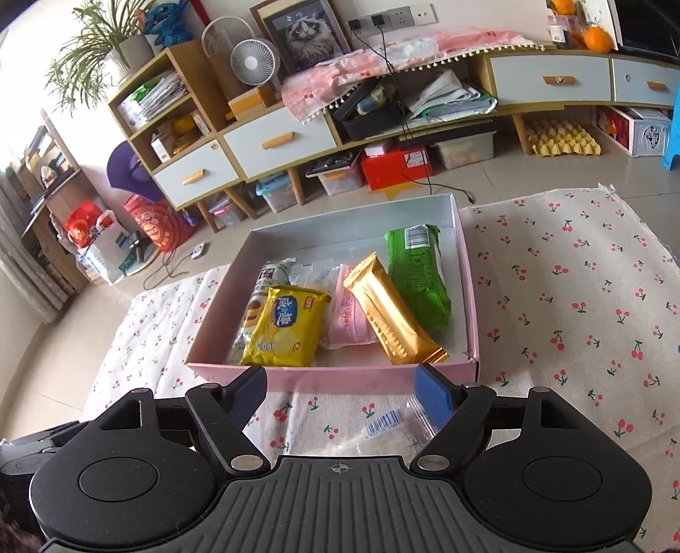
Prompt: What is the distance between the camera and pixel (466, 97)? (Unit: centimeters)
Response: ~76.9 centimeters

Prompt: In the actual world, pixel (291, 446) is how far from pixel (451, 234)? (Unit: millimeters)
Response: ~258 millimeters

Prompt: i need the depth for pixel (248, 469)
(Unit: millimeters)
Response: ~55 millimeters

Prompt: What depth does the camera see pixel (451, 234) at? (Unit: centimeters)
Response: ~32.0 centimeters

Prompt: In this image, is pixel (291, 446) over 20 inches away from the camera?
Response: no

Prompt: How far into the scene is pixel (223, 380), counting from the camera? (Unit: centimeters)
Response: ~26.9 centimeters

